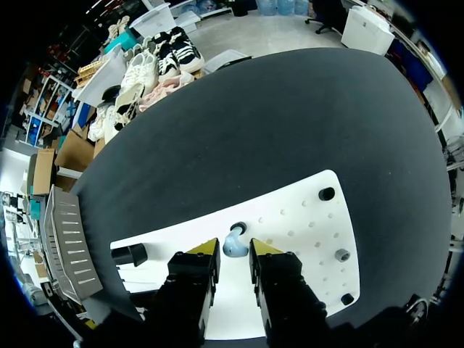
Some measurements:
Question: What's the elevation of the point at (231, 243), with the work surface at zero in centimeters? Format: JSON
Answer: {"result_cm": 4.6}

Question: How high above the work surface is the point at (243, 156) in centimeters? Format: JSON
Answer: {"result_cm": 0.0}

